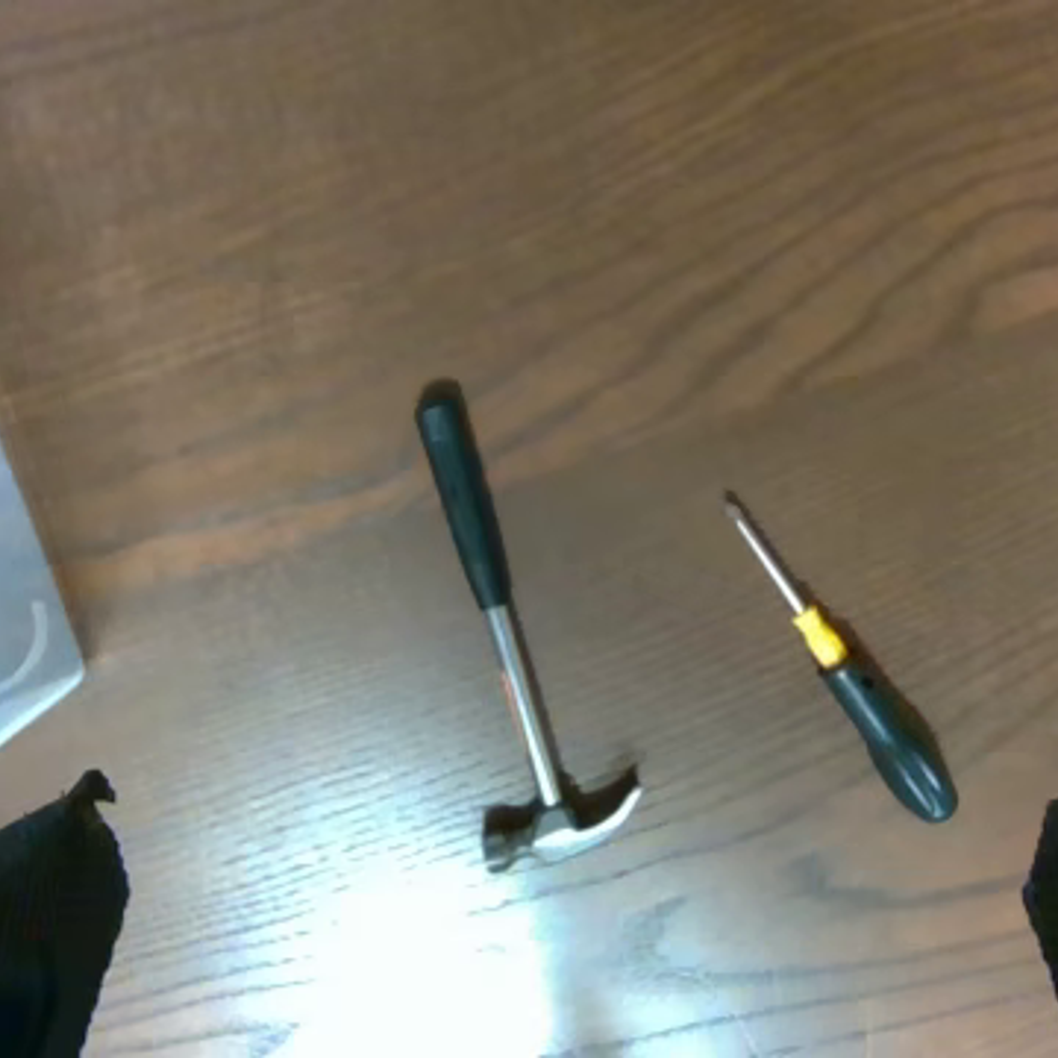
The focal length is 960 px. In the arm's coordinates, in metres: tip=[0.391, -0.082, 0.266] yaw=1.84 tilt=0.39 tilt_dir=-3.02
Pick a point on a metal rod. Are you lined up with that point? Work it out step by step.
Metal rod: at (506, 636)
Going straight down, the gripper lands at: (527, 587)
Offset right in the picture ≈ -0.007 m
Offset up in the picture ≈ -0.019 m
Picture right, in the arm's axes = (cos(yaw), sin(yaw)) = (cos(1.84), sin(1.84)) = (-0.266, 0.964)
Picture up, in the arm's axes = (-sin(yaw), cos(yaw)) = (-0.964, -0.266)
Move = offset right · picture right + offset up · picture up = -0.007 · (-0.266, 0.964) + (-0.019) · (-0.964, -0.266) = (0.020, -0.002) m
Goal = tip + move = (0.391, -0.082) + (0.020, -0.002) = (0.411, -0.084) m
Length of the move = √(0.020² + (-0.002)²) = 0.02010 m
Lined up (within 0.02 m)? 0.02010 ≥ 0.02, so no
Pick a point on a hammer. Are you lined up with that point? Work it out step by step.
Hammer: at (553, 827)
Going straight down, the gripper lands at: (527, 587)
Offset right in the picture ≈ 0.011 m
Offset up in the picture ≈ -0.094 m
Picture right, in the arm's axes = (cos(yaw), sin(yaw)) = (cos(1.84), sin(1.84)) = (-0.266, 0.964)
Picture up, in the arm's axes = (-sin(yaw), cos(yaw)) = (-0.964, -0.266)
Move = offset right · picture right + offset up · picture up = 0.011 · (-0.266, 0.964) + (-0.094) · (-0.964, -0.266) = (0.088, 0.036) m
Goal = tip + move = (0.391, -0.082) + (0.088, 0.036) = (0.479, -0.046) m
Length of the move = √(0.088² + 0.036²) = 0.095 m
Lined up (within 0.02 m)? 0.095 ≥ 0.02, so no
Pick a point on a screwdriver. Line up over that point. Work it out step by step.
Screwdriver: at (906, 759)
Going straight down, the gripper lands at: (527, 587)
Offset right in the picture ≈ 0.148 m
Offset up in the picture ≈ -0.066 m
Picture right, in the arm's axes = (cos(yaw), sin(yaw)) = (cos(1.84), sin(1.84)) = (-0.266, 0.964)
Picture up, in the arm's axes = (-sin(yaw), cos(yaw)) = (-0.964, -0.266)
Move = offset right · picture right + offset up · picture up = 0.148 · (-0.266, 0.964) + (-0.066) · (-0.964, -0.266) = (0.024, 0.160) m
Goal = tip + move = (0.391, -0.082) + (0.024, 0.160) = (0.415, 0.078) m
Length of the move = √(0.024² + 0.160²) = 0.162 m
Lined up to begin with (within 0.02 m)? 0.162 ≥ 0.02, so no
